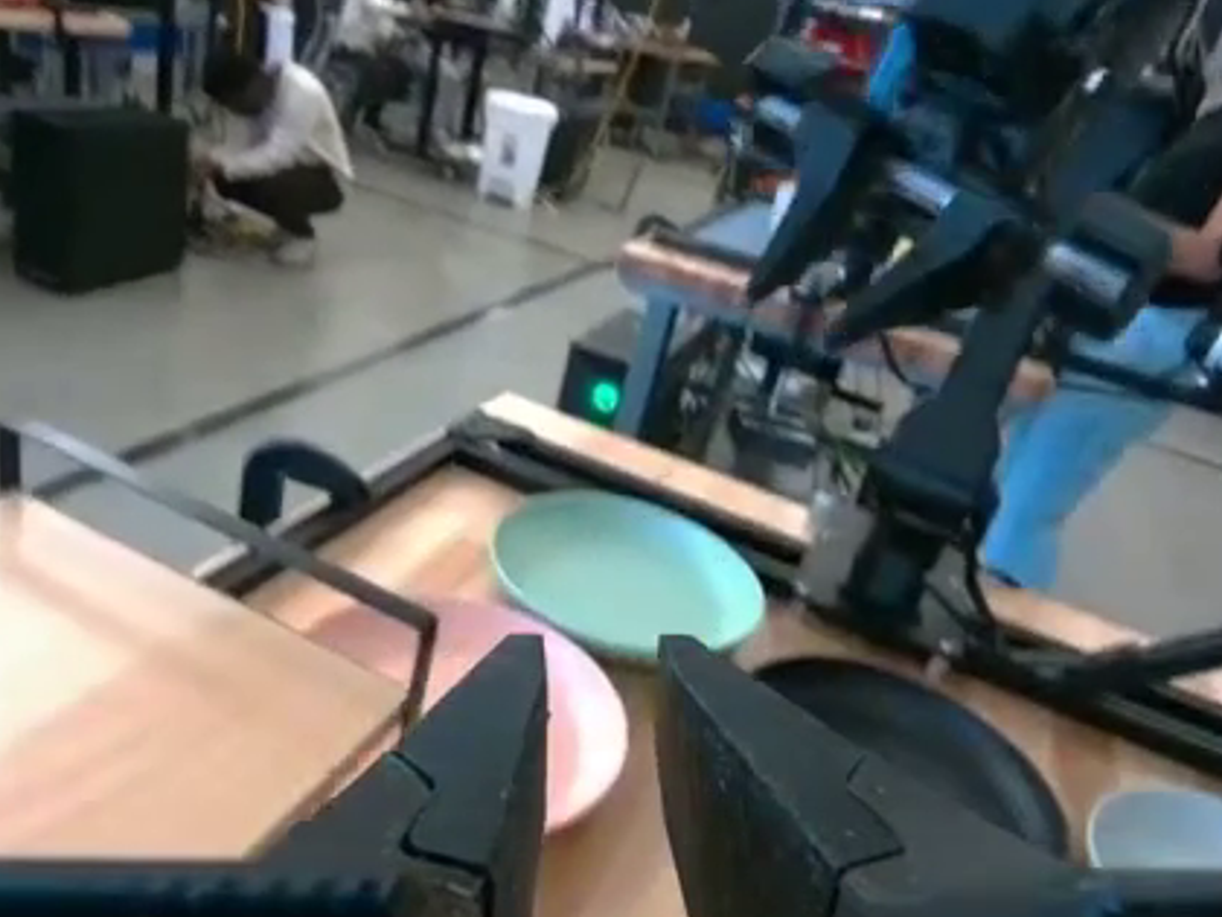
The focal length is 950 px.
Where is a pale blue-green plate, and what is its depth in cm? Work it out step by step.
Location: (615, 566)
Edges: (507, 517), (747, 637)
Size in the image = sqrt((747 - 507)**2 + (637 - 517)**2) = 268 px
True size ~ 19.3 cm
Distance from the camera = focal length * true size / size in the image = 950 * 19.3 / 268 = 68.4 cm
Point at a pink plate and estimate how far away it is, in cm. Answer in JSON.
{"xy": [589, 735], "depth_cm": 53.5}
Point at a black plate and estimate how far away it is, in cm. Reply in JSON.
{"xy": [880, 708], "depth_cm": 61.0}
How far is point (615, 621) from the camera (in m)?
0.652
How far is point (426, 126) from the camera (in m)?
5.603
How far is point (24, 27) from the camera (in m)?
3.383
